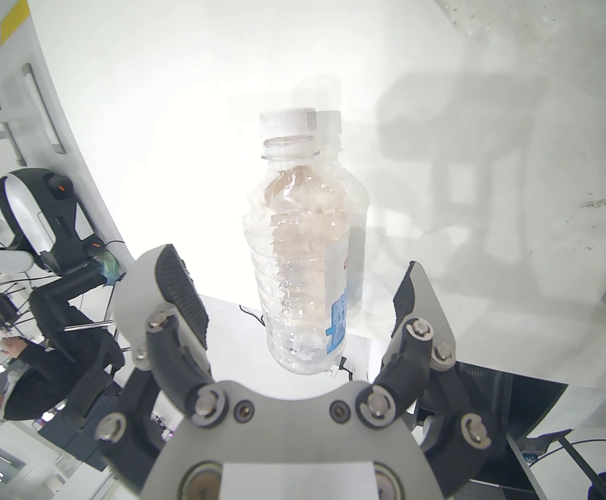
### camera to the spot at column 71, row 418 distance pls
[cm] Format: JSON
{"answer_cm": 115.4}

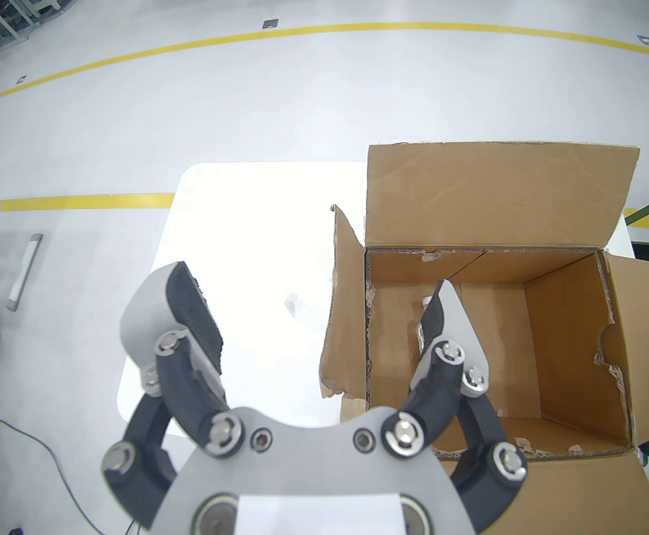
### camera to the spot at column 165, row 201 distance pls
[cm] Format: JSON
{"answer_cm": 133.5}

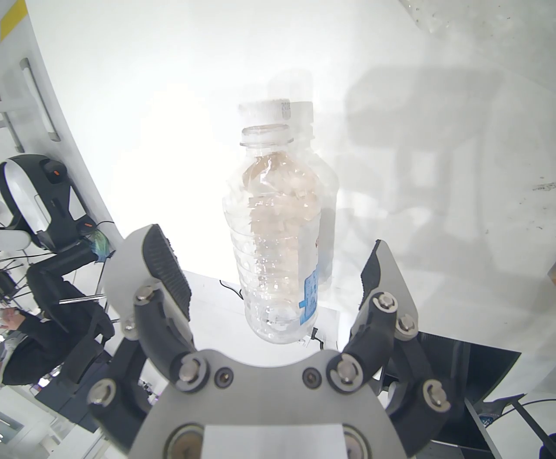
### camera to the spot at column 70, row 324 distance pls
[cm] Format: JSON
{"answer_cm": 126.1}

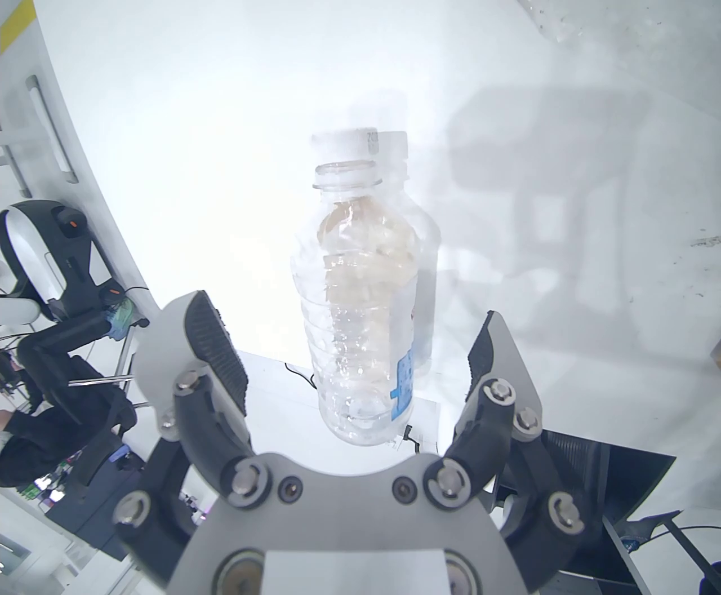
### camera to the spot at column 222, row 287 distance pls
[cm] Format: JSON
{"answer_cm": 24.7}

